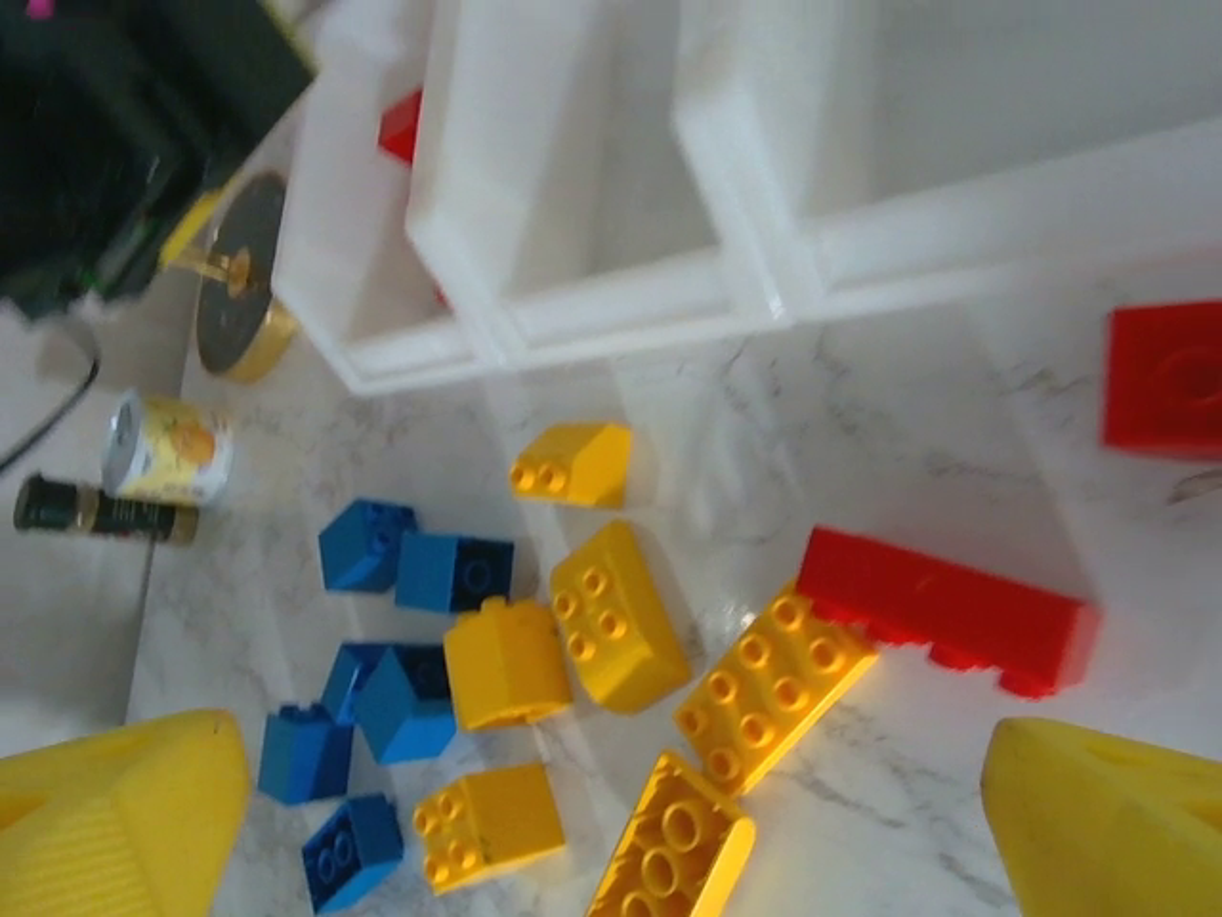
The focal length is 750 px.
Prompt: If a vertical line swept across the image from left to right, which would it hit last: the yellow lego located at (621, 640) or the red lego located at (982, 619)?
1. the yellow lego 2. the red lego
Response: 2. the red lego

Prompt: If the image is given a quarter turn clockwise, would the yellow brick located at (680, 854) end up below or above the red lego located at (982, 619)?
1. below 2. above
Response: 2. above

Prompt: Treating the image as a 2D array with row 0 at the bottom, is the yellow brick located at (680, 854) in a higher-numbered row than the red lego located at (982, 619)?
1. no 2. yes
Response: 1. no

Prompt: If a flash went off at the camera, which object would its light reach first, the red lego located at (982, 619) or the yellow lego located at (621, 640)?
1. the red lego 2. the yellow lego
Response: 1. the red lego

